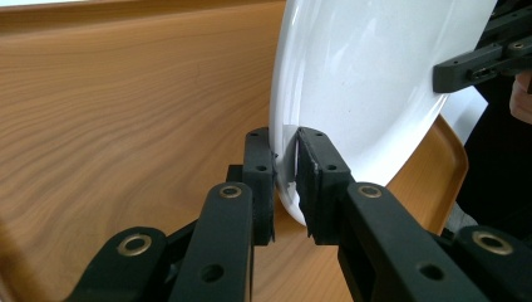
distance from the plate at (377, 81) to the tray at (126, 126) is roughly 14.7cm
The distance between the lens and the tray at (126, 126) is 14.9cm.
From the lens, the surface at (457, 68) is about 18.6cm away.
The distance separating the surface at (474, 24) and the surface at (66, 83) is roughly 26.0cm.
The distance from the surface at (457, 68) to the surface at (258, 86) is 13.9cm.
